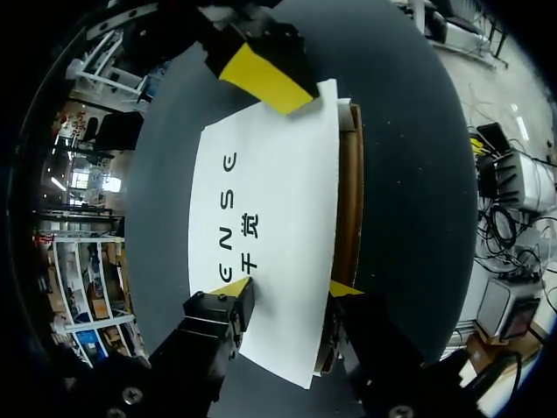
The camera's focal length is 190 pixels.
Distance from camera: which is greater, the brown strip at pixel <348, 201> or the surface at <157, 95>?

the surface at <157, 95>

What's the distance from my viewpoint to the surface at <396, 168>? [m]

0.121 meters

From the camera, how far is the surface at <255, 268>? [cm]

11.4 centimeters

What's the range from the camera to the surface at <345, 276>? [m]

0.119 meters

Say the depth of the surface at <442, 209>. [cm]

10.0 centimeters

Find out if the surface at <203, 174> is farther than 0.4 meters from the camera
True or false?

false

